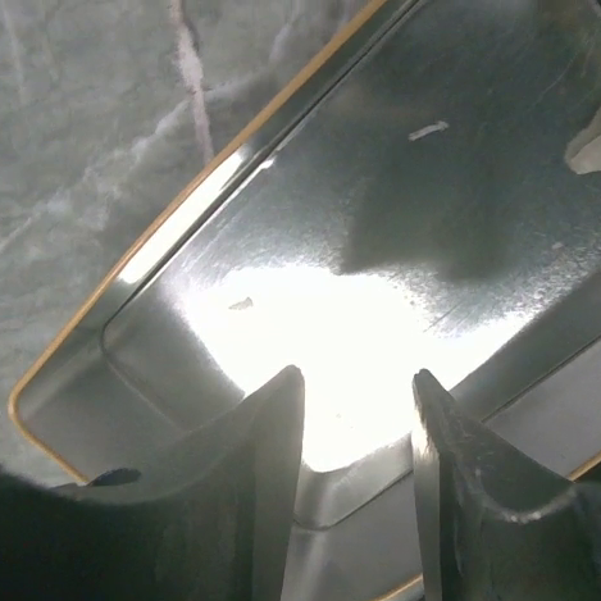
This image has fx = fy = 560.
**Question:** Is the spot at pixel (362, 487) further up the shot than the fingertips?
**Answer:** No

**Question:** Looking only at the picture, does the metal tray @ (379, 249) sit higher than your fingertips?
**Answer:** Yes

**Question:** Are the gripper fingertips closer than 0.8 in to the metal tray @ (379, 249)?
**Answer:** No

